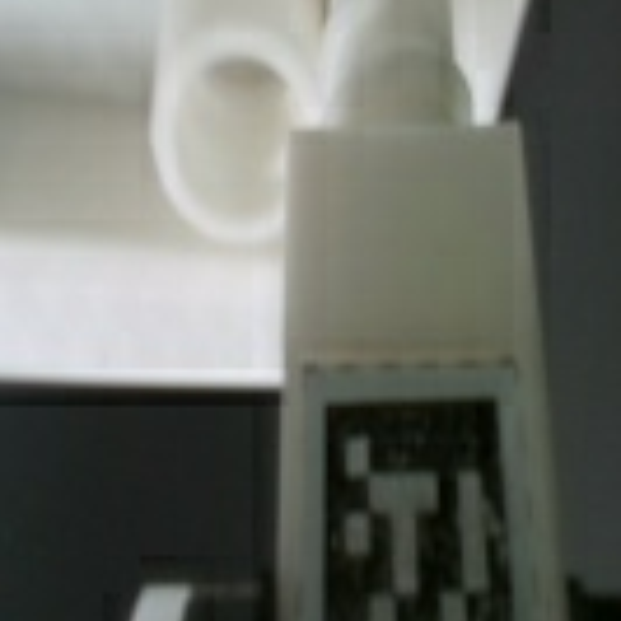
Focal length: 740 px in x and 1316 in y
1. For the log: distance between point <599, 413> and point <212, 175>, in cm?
Roughly 15 cm.
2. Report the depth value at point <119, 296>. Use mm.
Roughly 157 mm.
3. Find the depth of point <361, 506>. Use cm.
Roughly 8 cm.
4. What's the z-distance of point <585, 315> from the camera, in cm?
Roughly 22 cm.
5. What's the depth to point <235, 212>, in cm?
Roughly 15 cm.
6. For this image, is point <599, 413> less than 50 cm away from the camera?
Yes.
